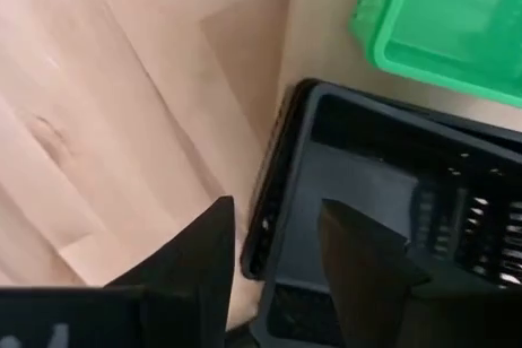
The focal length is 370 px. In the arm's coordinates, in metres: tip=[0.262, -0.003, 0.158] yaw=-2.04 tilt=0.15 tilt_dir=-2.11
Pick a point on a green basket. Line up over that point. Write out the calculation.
Green basket: pixel (480, 19)
Spot straight below the gripper: (227, 87)
Gap right in the picture ≈ 0.157 m
Gap up in the picture ≈ 0.049 m
Picture right, in the arm's axes = (cos(yaw), sin(yaw)) = (cos(-2.04), sin(-2.04)) = (-0.452, -0.892)
Picture up, in the arm's axes = (-sin(yaw), cos(yaw)) = (0.892, -0.452)
Move = gap right × picture right + gap up × picture up = 0.157 × (-0.452, -0.892) + 0.049 × (0.892, -0.452) = (-0.027, -0.162) m
Goal = tip + move = (0.262, -0.003) + (-0.027, -0.162) = (0.235, -0.165) m
Length of the move = √((-0.027)² + (-0.162)²) = 0.164 m
Lined up before the move (within 0.02 m)? 0.164 ≥ 0.02, so no
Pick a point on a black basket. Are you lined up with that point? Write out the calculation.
Black basket: pixel (463, 194)
Spot straight below the gripper: (227, 87)
Gap right in the picture ≈ 0.147 m
Gap up in the picture ≈ -0.058 m
Picture right, in the arm's axes = (cos(yaw), sin(yaw)) = (cos(-2.04), sin(-2.04)) = (-0.452, -0.892)
Picture up, in the arm's axes = (-sin(yaw), cos(yaw)) = (0.892, -0.452)
Move = gap right × picture right + gap up × picture up = 0.147 × (-0.452, -0.892) + (-0.058) × (0.892, -0.452) = (-0.118, -0.105) m
Goal = tip + move = (0.262, -0.003) + (-0.118, -0.105) = (0.144, -0.108) m
Length of the move = √((-0.118)² + (-0.105)²) = 0.158 m
Lined up (within 0.02 m)? 0.158 ≥ 0.02, so no
